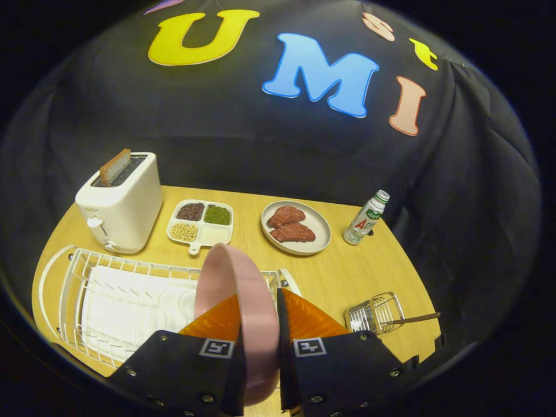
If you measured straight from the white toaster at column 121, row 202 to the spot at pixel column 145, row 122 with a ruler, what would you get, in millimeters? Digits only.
370
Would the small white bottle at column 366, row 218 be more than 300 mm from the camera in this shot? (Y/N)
Y.
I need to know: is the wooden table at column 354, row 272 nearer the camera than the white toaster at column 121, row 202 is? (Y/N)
N.
